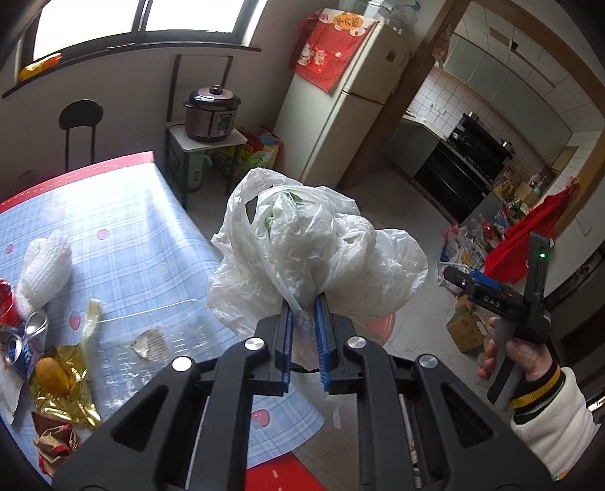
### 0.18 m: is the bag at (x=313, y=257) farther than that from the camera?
no

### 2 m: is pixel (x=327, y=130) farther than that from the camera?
no

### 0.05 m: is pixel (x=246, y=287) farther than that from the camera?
yes

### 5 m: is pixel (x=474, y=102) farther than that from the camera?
no

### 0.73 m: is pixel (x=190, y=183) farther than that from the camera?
yes

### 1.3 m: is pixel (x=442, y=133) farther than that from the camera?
yes

